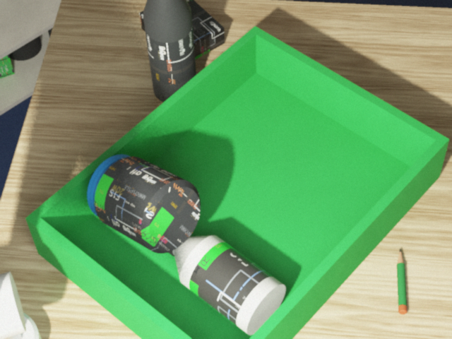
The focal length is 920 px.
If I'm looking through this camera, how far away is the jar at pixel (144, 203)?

96.7 cm

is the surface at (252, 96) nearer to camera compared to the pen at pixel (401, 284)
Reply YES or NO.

NO

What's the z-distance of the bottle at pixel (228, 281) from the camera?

98.3 cm

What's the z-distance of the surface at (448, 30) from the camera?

129.7 cm

